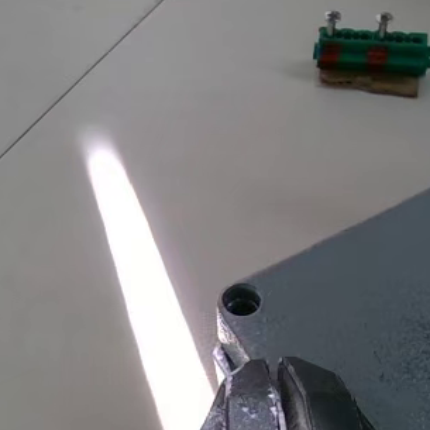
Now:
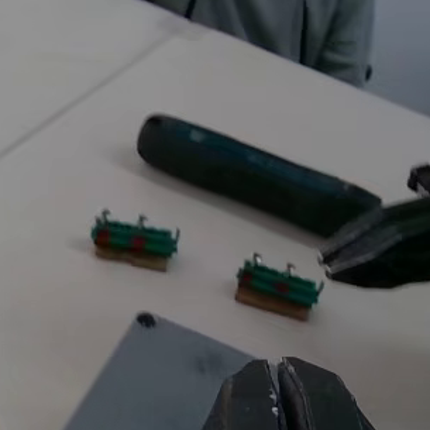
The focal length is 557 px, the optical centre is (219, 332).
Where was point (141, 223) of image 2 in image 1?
[384, 27]
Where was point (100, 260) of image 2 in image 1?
[324, 87]
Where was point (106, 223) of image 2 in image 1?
[334, 33]
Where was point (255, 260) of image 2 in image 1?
out of view
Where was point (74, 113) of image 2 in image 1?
out of view
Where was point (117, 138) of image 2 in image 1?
out of view
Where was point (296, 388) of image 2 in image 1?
on the gripper
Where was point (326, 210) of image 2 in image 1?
out of view
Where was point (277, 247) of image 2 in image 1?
out of view
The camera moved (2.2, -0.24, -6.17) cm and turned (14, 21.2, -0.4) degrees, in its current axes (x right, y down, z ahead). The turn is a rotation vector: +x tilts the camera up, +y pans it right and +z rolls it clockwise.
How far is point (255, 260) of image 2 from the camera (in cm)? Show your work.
In image 1: out of view, so can't triangulate
Depth by eye ≈ 31.6 cm
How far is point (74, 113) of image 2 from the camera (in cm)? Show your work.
In image 1: out of view, so can't triangulate
Depth by eye ≈ 41.6 cm
